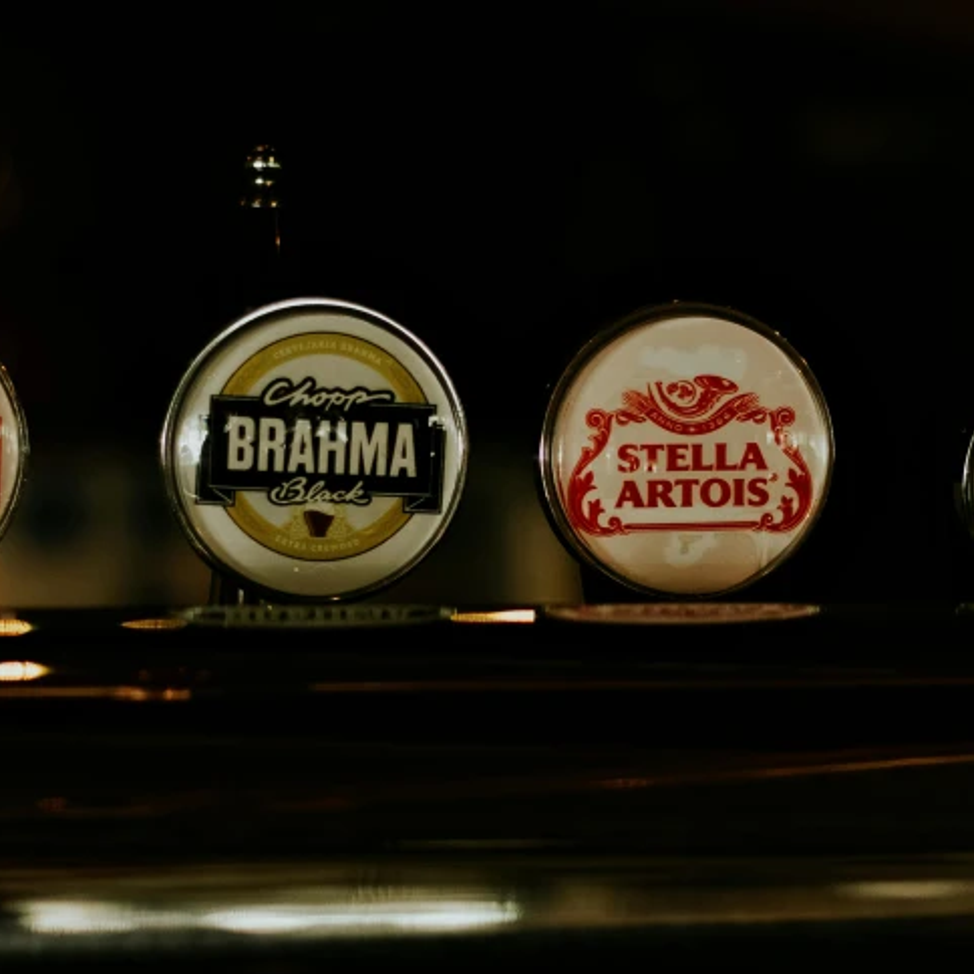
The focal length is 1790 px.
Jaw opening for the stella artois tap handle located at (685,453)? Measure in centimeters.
Approximately 8.3 centimeters.

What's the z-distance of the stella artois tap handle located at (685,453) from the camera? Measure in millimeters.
Approximately 511 millimeters.

